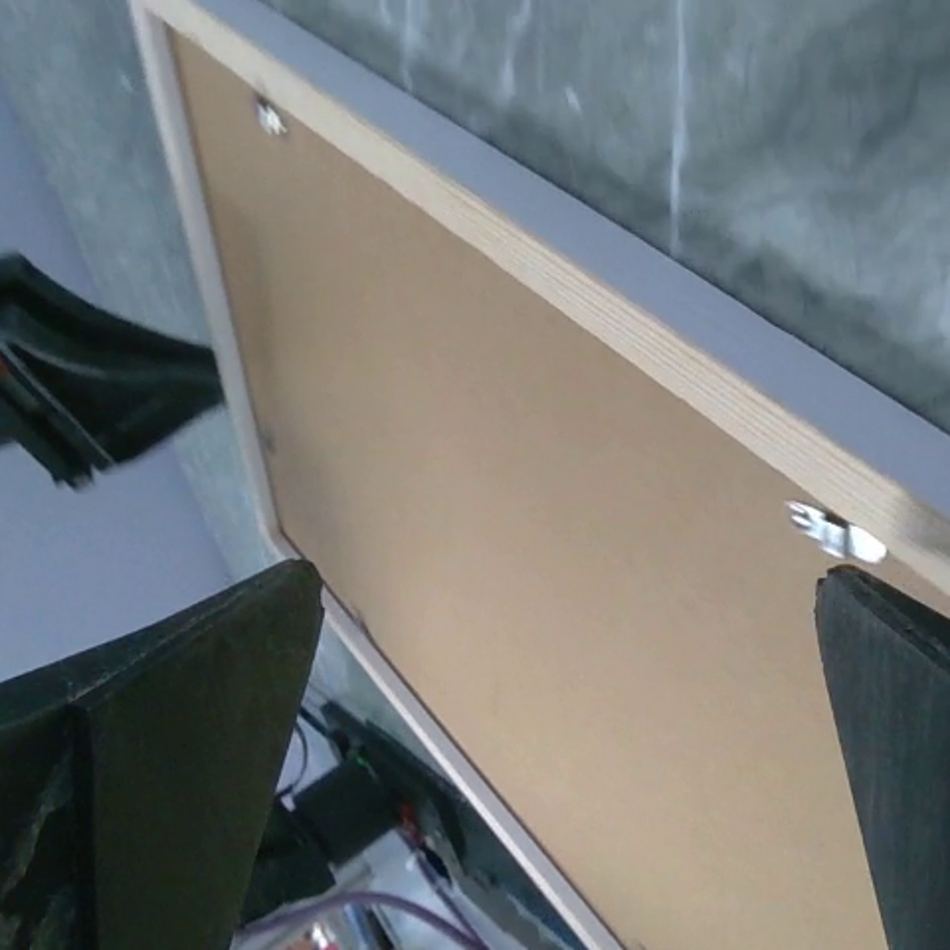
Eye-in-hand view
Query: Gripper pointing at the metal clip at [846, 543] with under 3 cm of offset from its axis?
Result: no
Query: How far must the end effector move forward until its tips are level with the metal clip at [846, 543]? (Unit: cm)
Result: 2.4 cm
